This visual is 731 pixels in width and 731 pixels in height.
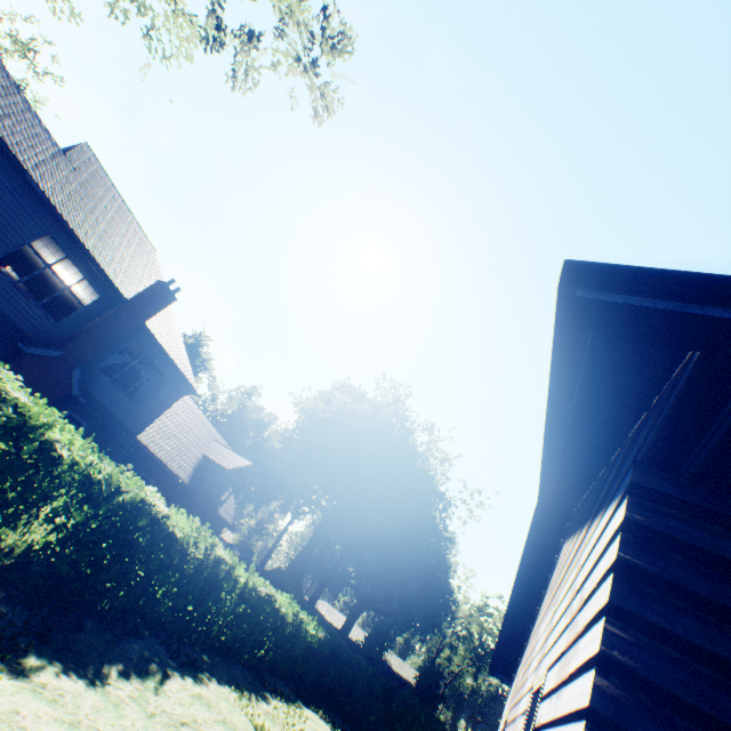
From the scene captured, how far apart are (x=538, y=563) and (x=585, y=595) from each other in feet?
20.8

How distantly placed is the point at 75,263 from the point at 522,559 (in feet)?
58.3

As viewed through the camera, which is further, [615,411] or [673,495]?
[615,411]

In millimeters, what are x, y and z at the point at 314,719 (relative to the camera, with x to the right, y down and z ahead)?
(-1874, 13034, 13477)

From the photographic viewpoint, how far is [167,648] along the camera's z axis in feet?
28.8

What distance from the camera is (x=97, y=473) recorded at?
24.7 ft

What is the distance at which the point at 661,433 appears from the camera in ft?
6.87

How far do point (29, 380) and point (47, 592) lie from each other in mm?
9665

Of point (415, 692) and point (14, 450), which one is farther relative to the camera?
point (415, 692)

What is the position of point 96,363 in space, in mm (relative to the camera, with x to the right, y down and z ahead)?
(-11430, -73, 15531)

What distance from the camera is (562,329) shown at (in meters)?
2.07

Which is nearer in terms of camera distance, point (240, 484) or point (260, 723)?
point (260, 723)

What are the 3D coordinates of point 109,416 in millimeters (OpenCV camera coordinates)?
(-11565, 2292, 16484)

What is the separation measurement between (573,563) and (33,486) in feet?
28.0

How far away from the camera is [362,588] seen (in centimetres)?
6031

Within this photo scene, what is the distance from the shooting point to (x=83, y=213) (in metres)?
14.7

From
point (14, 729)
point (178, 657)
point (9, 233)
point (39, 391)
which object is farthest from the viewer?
point (39, 391)

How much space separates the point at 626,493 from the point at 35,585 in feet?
31.1

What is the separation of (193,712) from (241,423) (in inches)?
2513

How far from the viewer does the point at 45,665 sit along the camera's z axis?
17.9 ft

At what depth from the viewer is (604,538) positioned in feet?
8.11

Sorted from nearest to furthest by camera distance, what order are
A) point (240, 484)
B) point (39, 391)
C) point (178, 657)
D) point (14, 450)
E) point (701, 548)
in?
1. point (701, 548)
2. point (14, 450)
3. point (178, 657)
4. point (39, 391)
5. point (240, 484)

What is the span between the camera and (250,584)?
12.4 metres
